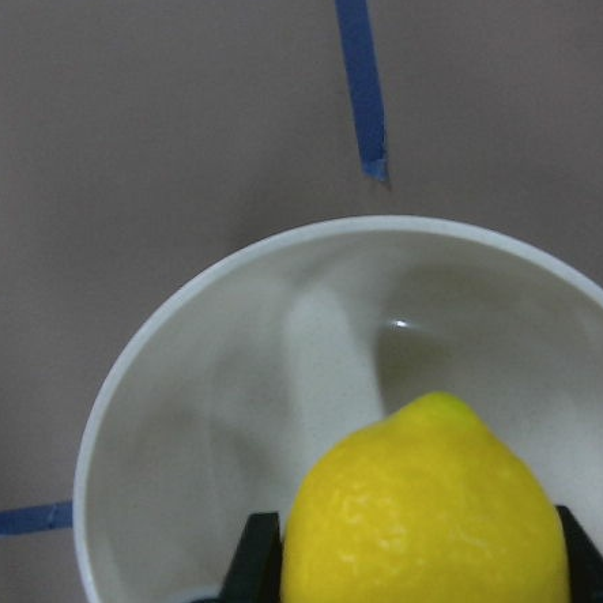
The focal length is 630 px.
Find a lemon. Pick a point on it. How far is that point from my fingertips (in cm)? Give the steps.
Where the fingertips would meet: pixel (405, 539), depth ≈ 16.0 cm
Lemon: pixel (425, 535), depth ≈ 11.1 cm
Forward = object depth − fingertip depth = 11.1 − 16.0 = -4.9 cm
Right of the fingertips ≈ 0.0 cm
Down from the fingertips ≈ -1.8 cm
Distance = √(forward² + right² + down²) = √((-4.9)² + 0.0² + (-1.8)²) = 5.2 cm
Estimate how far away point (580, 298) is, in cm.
14.9
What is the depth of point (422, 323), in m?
0.210
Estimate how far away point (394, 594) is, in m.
0.109
